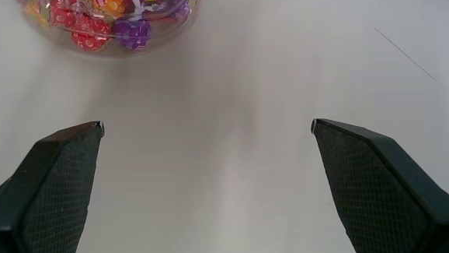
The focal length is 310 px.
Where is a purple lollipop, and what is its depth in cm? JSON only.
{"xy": [132, 33], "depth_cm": 17.4}
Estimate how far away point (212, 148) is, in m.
0.17
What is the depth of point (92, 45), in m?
0.17
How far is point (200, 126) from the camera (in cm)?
17.5
